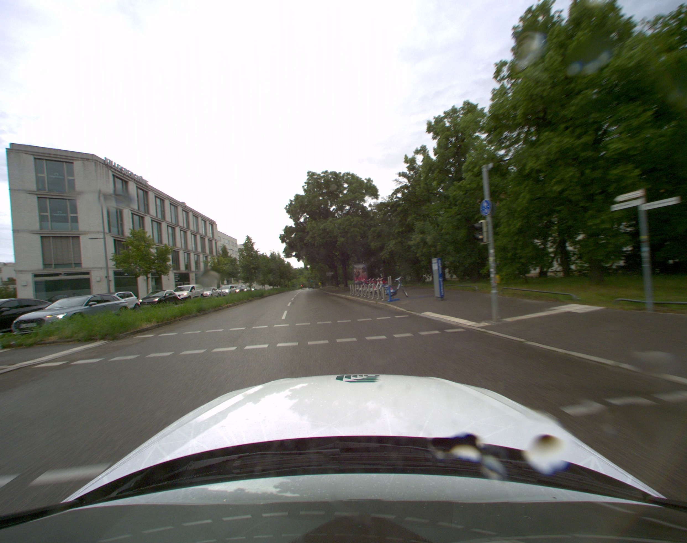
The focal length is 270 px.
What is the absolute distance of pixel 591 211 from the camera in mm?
10979

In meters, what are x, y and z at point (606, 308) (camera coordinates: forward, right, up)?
(6.99, 7.17, -0.98)

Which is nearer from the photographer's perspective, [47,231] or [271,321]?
[271,321]

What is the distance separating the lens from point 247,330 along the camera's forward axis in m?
8.28

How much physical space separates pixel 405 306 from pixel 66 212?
44.5 m

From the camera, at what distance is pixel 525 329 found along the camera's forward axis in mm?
6015

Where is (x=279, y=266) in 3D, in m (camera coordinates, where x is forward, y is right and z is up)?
(49.36, -11.55, 0.92)

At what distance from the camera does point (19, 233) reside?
27.8 meters

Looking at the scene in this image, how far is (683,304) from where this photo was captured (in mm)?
6103

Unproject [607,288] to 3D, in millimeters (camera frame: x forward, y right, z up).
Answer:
(10230, 10553, -654)

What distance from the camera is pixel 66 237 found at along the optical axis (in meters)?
29.7

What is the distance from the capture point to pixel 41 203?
1135 inches

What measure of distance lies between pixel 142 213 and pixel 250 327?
39922 mm

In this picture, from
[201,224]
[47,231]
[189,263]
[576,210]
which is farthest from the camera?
[201,224]

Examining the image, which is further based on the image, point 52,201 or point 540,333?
point 52,201

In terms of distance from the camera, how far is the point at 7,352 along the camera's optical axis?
7236 millimetres

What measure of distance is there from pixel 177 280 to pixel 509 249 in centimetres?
4921

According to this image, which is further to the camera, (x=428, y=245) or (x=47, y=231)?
(x=47, y=231)

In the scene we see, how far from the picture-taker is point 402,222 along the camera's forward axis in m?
21.1

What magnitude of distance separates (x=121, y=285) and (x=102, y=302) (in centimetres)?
5144

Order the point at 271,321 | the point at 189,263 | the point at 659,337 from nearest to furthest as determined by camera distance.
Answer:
the point at 659,337
the point at 271,321
the point at 189,263

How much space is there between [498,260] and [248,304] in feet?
55.6

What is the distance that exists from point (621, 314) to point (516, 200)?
645cm
